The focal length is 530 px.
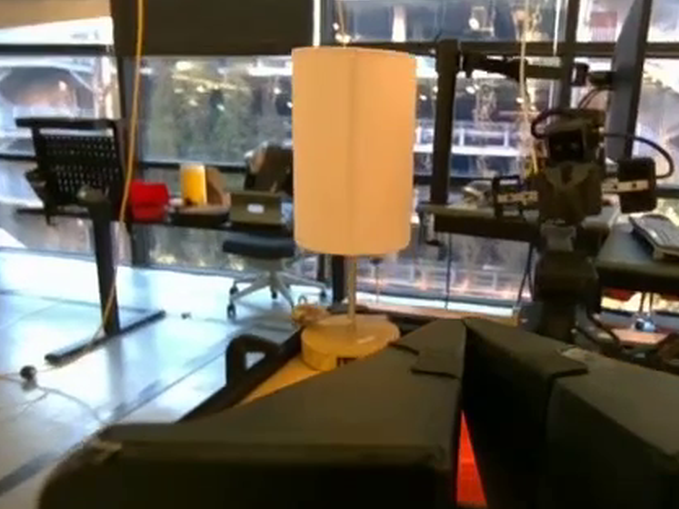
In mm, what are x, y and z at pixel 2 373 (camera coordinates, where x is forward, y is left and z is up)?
(2491, 1442, -515)

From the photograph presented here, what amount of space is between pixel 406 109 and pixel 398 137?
1.43 inches

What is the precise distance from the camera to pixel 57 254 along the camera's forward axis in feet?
13.880

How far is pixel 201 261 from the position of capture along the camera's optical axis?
3744 mm

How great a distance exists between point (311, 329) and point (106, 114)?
3.653 m

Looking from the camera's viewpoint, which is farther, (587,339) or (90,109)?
(90,109)

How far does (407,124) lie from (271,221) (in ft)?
5.129

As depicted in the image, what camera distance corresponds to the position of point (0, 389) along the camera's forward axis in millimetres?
2364

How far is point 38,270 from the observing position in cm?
400.6

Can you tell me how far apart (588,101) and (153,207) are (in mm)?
1851

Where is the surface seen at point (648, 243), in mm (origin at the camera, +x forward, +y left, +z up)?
(1185, -749, 28)

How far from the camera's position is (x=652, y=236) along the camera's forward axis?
1140mm

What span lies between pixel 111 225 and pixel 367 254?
7.192ft

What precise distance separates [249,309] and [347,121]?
2713 millimetres

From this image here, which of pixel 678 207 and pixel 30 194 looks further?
pixel 30 194

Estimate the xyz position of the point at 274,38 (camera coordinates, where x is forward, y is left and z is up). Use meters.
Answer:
(3.377, 0.397, 1.360)

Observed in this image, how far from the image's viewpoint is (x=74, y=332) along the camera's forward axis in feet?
9.604

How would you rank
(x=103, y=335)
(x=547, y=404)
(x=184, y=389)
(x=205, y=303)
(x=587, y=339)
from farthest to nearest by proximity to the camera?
(x=205, y=303)
(x=103, y=335)
(x=184, y=389)
(x=587, y=339)
(x=547, y=404)

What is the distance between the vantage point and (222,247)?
3334 millimetres

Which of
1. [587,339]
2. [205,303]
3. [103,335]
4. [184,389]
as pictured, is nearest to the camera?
[587,339]

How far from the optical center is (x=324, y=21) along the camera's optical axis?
3.255 m

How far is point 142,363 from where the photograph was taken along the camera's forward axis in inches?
101.76

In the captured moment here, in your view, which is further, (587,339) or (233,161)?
(233,161)
